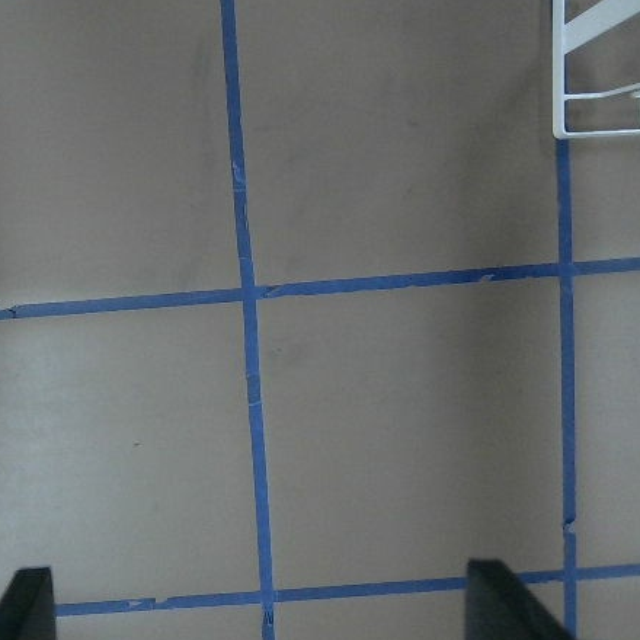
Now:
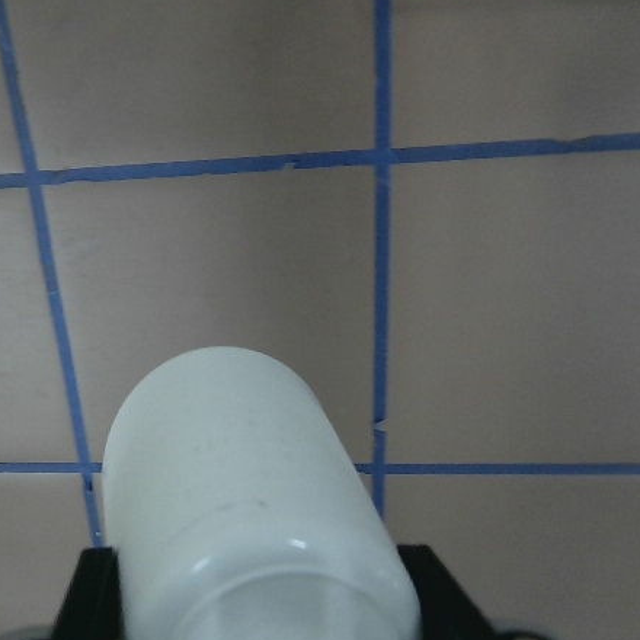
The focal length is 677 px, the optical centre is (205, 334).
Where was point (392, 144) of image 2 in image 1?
[573, 258]
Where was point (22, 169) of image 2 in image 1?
[239, 285]
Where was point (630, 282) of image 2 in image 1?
out of view
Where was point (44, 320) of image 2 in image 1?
[242, 433]
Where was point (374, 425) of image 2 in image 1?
[565, 527]
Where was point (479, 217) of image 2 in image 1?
out of view
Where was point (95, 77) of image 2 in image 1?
[316, 204]
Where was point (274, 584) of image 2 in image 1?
out of view
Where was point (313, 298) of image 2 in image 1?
[507, 401]
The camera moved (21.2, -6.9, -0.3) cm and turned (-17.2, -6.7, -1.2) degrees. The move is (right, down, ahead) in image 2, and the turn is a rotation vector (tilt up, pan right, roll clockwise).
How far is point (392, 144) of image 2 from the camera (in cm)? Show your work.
Same point in image 1: (573, 258)
Lens distortion: small
Corrected for the turn = (573, 258) rotated by (17.2, 6.7, 1.2) degrees = (726, 33)
Parallax in x = 726 - 392 = 334 px
Pixels from centre = 726 - 205 = 521 px
Depth = (focal length × move right - pixels from centre × move ahead) / parallax = (677 × 21.2 - 521 × (-0.3)) / 334 = (14352.4 - (-156.3)) / 334 = 14508.7 / 334 = 43.4 cm
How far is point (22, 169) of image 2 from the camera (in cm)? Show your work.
Same point in image 1: (239, 285)
Lens distortion: small
Corrected for the turn = (239, 285) rotated by (17.2, 6.7, 1.2) degrees = (329, 69)
Parallax in x = 329 - 22 = 307 px
Pixels from centre = 329 - 205 = 124 px
Depth = (focal length × move right - pixels from centre × move ahead) / parallax = (677 × 21.2 - 124 × (-0.3)) / 307 = (14352.4 - (-37.2)) / 307 = 14389.6 / 307 = 46.9 cm
